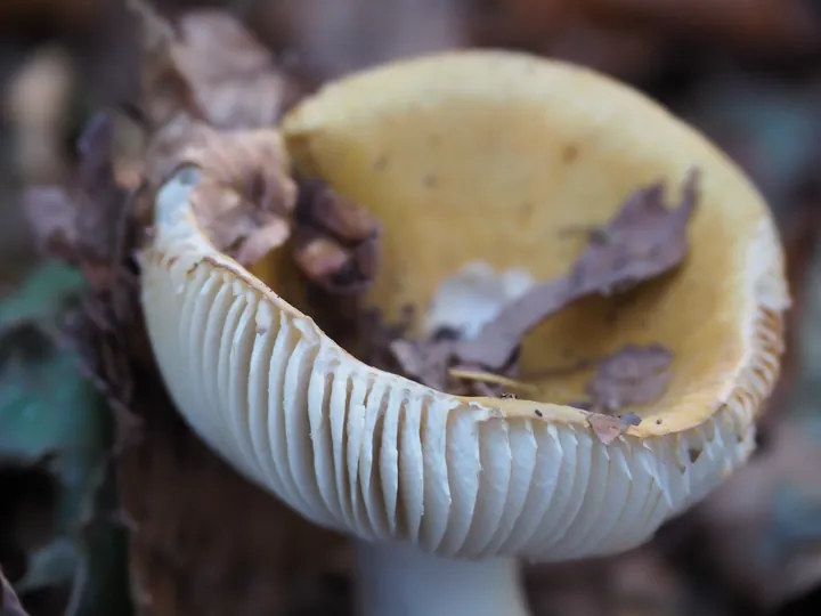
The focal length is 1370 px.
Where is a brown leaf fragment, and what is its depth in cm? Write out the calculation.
Pixel: (590, 275)
Opposite edges: (428, 385), (694, 207)
Apparent span = sqrt((694 - 428)^2 + (385 - 207)^2) = 320 px
True span: about 3.7 cm
Distance from the camera = focal length * true span / apparent span = 1370 * 3.7 / 320 = 15.8 cm
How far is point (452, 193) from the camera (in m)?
0.171
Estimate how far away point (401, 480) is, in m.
0.126
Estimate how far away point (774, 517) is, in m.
0.190
